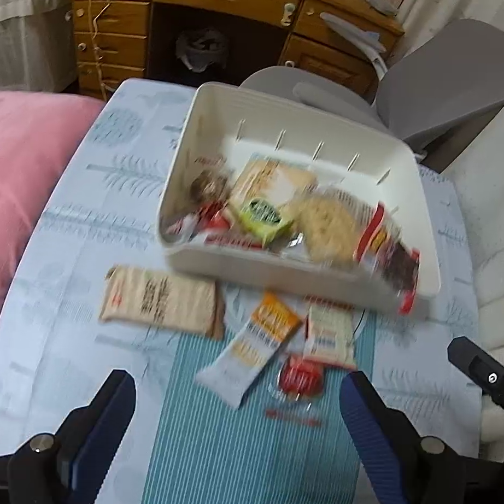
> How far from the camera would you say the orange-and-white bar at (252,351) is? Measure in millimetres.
340 mm.
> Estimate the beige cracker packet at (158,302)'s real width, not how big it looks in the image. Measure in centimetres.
6.0 cm.
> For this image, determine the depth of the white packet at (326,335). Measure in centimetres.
35.9 cm.
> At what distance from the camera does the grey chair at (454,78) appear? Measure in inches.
20.7 in.
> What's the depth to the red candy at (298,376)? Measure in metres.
0.329 m.
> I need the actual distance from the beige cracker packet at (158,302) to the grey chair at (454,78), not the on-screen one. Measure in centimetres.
78.0 cm.
